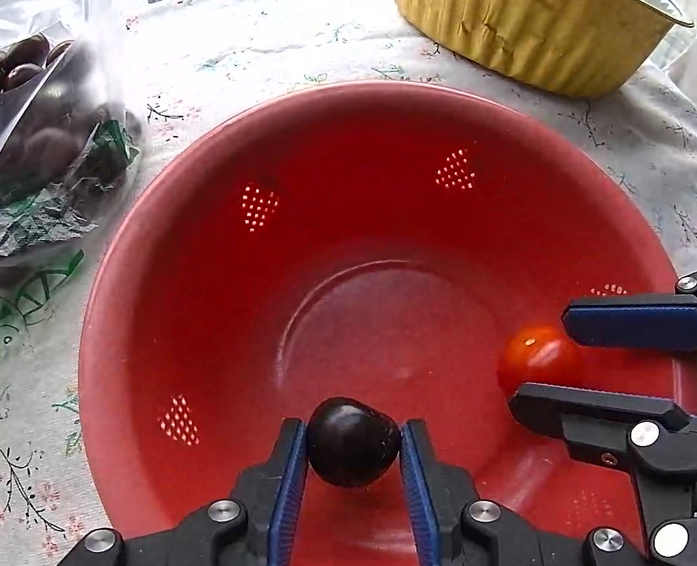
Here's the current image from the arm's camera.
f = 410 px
What's the distance to the surface at [508, 334] from the camera position? Answer: 162 millimetres
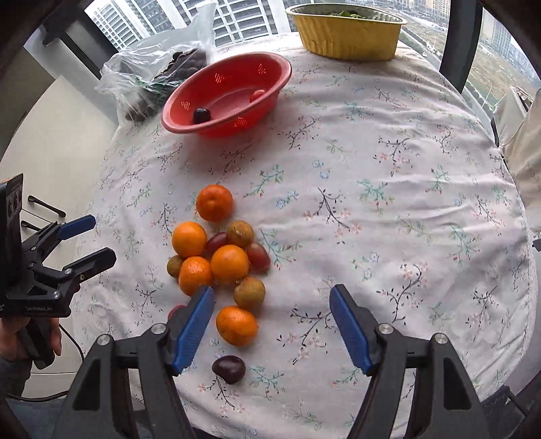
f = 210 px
What's the distance to the surface at [167, 277] from the camera position? Answer: 216 millimetres
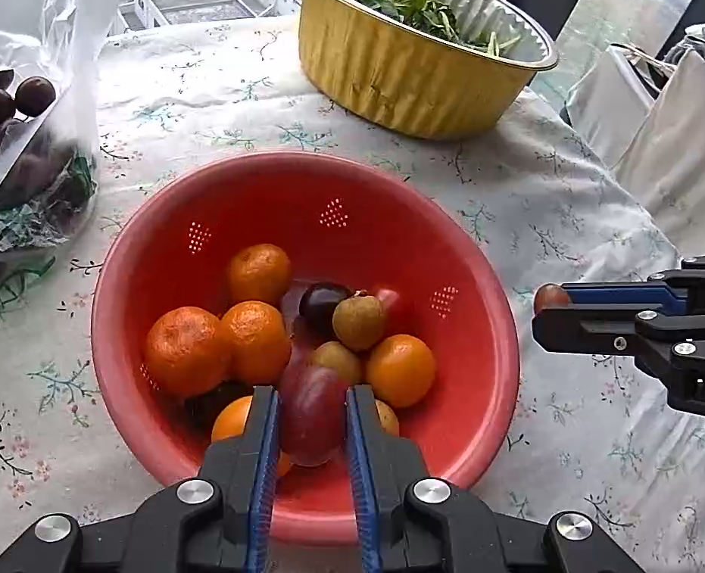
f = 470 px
What's the distance to the surface at [302, 122] from the camera position? Answer: 350 millimetres
